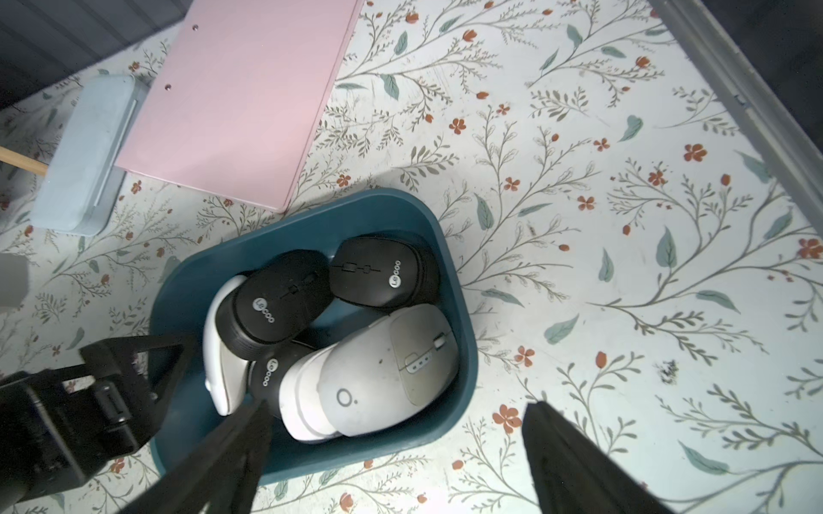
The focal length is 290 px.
**Question:** what's the side-to-side gap from the fingers to the pink folder
a. left 21.5 cm b. right 21.5 cm
**Answer:** a. left 21.5 cm

**Question:** fingertips to the pink folder, forward component along the gripper's pointing direction only?
a. 30.2 cm b. 64.6 cm
**Answer:** a. 30.2 cm

**Question:** How much up-down offset separates the pink folder from the TCP's approach line in the tool frame?
a. up 5.0 cm b. down 5.0 cm
**Answer:** a. up 5.0 cm

**Question:** left or right of the gripper, the black mouse at [384, 273]?
a. left b. right
**Answer:** a. left

